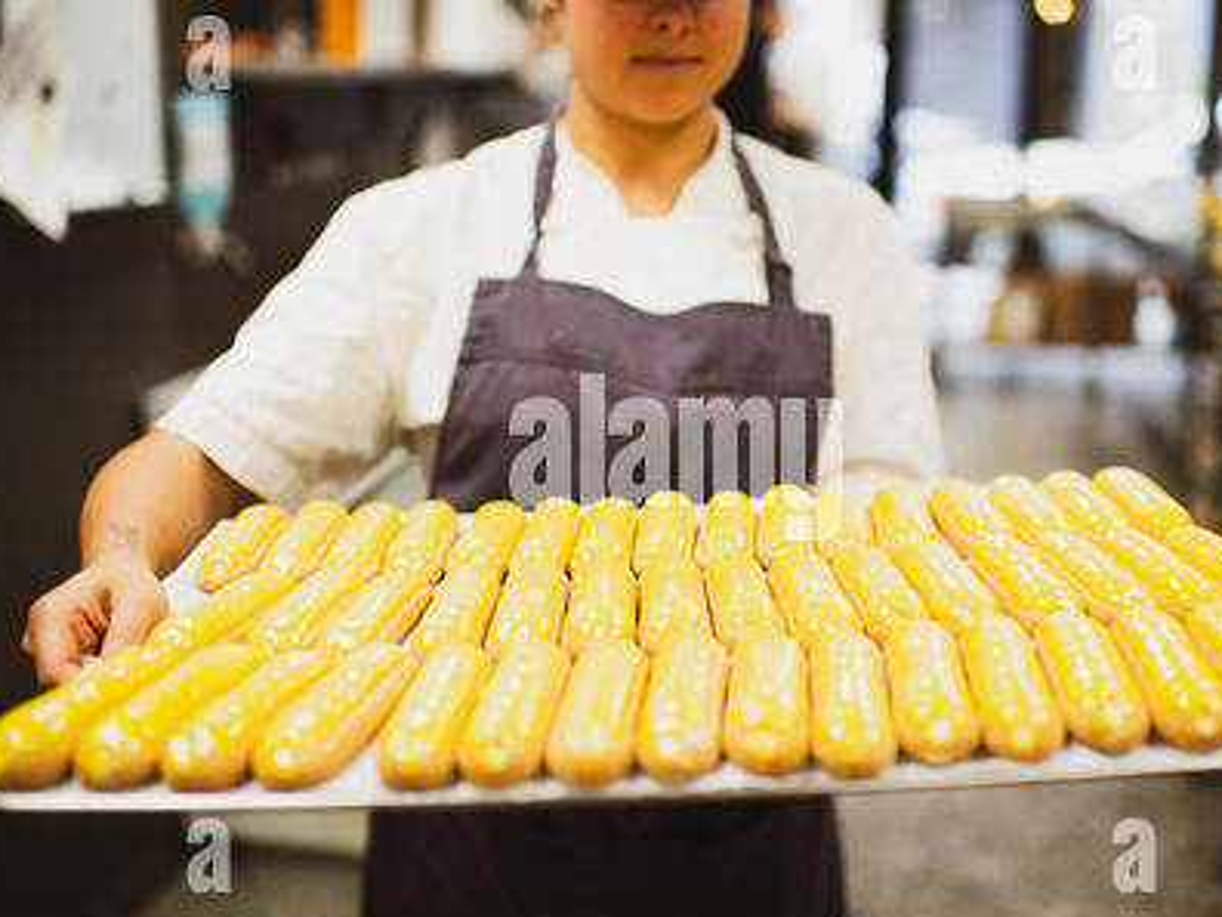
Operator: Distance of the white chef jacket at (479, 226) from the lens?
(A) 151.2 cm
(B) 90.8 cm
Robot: A
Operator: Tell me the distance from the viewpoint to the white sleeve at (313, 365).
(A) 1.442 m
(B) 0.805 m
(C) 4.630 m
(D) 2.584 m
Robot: A
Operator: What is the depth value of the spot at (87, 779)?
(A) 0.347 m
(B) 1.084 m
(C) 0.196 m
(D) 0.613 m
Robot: B
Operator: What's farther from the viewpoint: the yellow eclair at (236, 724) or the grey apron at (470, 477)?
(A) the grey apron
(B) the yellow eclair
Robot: A
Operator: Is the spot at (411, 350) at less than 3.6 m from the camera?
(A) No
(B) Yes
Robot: B
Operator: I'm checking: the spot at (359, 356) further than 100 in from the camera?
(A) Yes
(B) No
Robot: B
